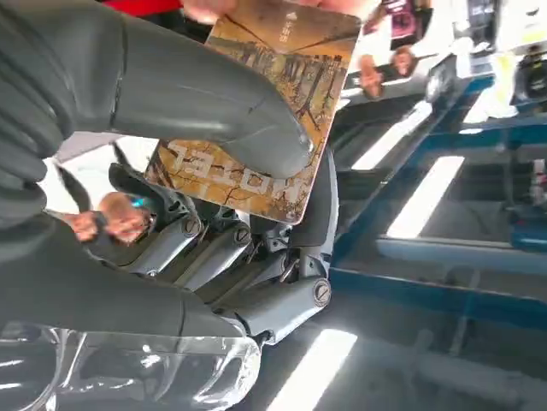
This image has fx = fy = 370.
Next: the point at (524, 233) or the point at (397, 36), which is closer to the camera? The point at (524, 233) is nearer the lens.
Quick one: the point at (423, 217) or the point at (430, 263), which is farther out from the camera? The point at (423, 217) is further away.
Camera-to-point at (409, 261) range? Depth: 2.77 meters.
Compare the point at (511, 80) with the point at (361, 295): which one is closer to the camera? Pretty sure it's the point at (511, 80).
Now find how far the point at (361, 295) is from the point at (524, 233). Close to 1.14 meters.
